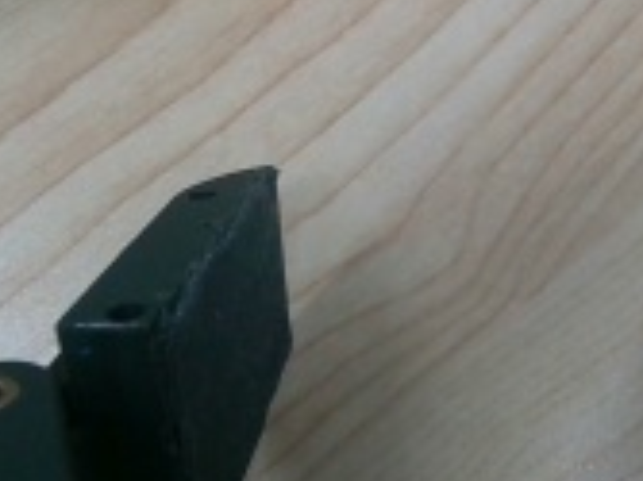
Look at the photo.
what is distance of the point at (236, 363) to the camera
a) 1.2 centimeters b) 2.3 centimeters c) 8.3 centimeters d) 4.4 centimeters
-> c
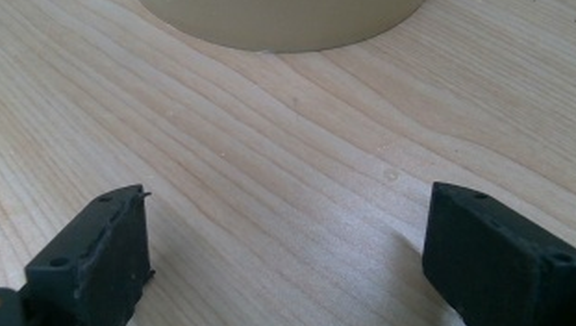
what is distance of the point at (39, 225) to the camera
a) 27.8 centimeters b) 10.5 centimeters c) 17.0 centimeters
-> b
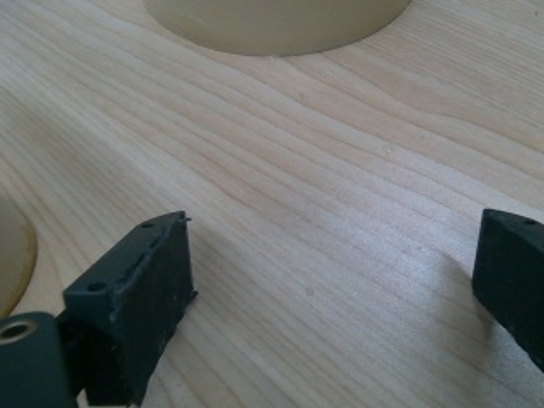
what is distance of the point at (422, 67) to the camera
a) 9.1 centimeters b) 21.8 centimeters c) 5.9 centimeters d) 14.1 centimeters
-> d
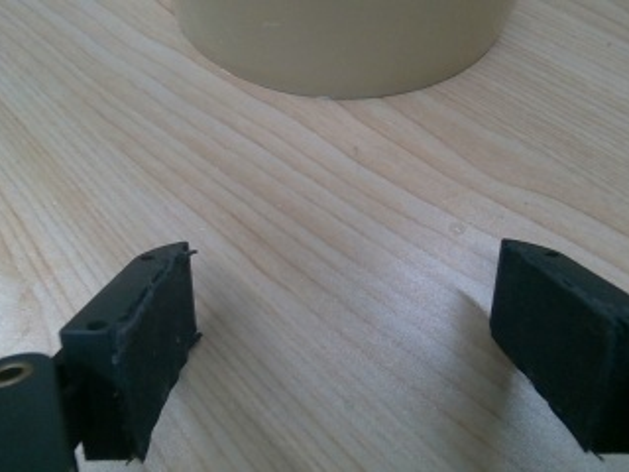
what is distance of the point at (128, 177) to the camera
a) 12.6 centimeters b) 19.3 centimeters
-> a
